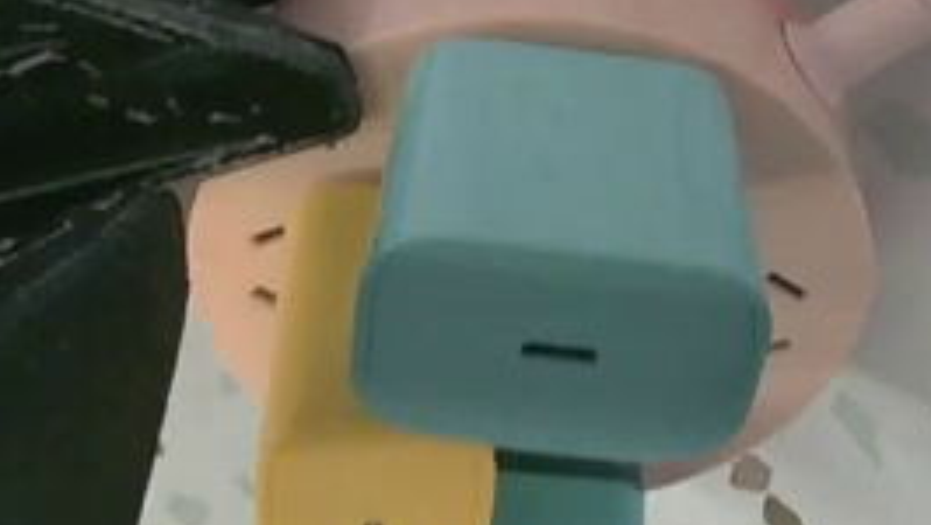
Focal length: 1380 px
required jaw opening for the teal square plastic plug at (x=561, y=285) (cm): 3.9
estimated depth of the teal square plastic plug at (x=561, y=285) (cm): 13.6
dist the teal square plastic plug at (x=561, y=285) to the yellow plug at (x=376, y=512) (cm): 4.2
